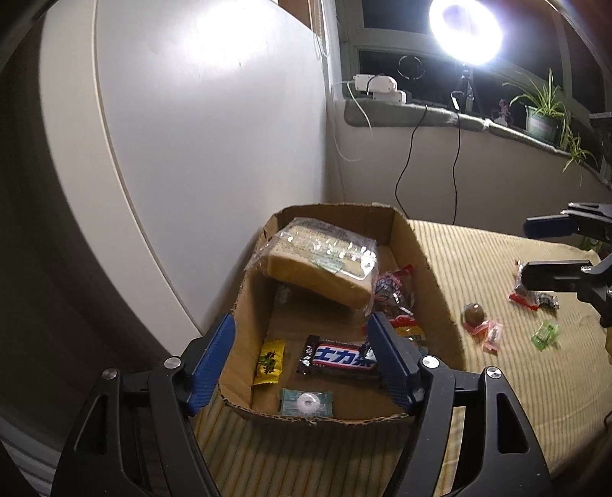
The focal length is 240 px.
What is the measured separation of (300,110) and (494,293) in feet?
1.458

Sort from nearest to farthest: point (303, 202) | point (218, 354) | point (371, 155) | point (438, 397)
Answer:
point (438, 397) → point (218, 354) → point (303, 202) → point (371, 155)

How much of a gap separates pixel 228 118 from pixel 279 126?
13.7cm

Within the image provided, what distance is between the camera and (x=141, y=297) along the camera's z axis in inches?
4.95

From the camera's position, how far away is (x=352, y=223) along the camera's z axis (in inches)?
12.64

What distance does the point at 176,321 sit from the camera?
0.161 meters

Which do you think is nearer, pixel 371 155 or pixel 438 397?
pixel 438 397

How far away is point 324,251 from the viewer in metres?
0.235

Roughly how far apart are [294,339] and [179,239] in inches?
5.60

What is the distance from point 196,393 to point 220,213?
0.179 metres

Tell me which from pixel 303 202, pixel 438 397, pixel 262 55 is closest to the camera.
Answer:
pixel 438 397

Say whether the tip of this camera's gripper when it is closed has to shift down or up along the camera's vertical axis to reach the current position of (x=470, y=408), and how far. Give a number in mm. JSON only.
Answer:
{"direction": "down", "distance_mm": 20}

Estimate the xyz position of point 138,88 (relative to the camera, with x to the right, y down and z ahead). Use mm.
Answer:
(-103, -104, 93)

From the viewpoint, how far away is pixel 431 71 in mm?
1104

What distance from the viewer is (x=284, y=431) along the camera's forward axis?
151 millimetres

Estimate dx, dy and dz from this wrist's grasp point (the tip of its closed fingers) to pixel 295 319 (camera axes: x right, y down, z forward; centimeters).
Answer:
(-0.7, 3.5, 11.1)

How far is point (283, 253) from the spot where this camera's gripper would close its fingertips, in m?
0.101

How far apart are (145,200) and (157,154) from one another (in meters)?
0.033

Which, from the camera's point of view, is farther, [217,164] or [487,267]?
[487,267]

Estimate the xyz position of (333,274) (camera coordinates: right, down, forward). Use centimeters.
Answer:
(2.9, 1.9, 21.4)

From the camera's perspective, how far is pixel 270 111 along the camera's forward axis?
276 millimetres

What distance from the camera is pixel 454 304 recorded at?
23.7 centimetres

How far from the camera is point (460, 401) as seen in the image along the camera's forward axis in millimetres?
56

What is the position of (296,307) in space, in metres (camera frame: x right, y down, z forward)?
(-0.006, 0.059, 0.254)

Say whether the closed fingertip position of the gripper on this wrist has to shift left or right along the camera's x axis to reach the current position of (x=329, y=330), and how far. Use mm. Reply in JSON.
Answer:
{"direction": "right", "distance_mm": 28}

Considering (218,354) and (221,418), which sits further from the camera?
(221,418)

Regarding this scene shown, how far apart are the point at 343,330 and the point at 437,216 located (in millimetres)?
606
